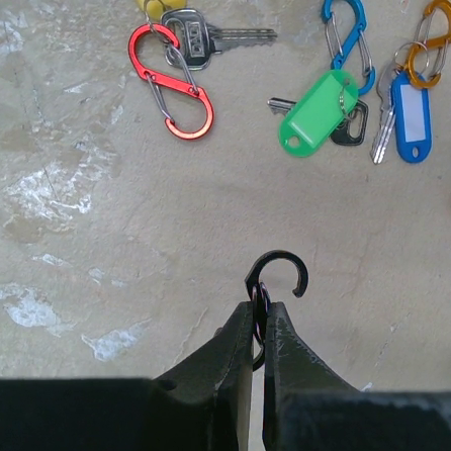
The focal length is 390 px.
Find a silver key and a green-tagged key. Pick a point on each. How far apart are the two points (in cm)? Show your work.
Silver key: pixel (387, 113), depth ≈ 20.8 cm
Green-tagged key: pixel (313, 118), depth ≈ 19.3 cm
Offset in the image plane ≈ 4.1 cm
Depth offset = 20.8 - 19.3 = 1.5 cm
Distance = sqrt(offset in the image plane^2 + depth offset^2) = sqrt(4.1^2 + 1.5^2) = 4.4 cm
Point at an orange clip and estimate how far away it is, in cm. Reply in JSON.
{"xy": [439, 42], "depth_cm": 21.1}
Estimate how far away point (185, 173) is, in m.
0.183
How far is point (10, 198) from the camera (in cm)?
16.3
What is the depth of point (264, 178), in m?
0.194
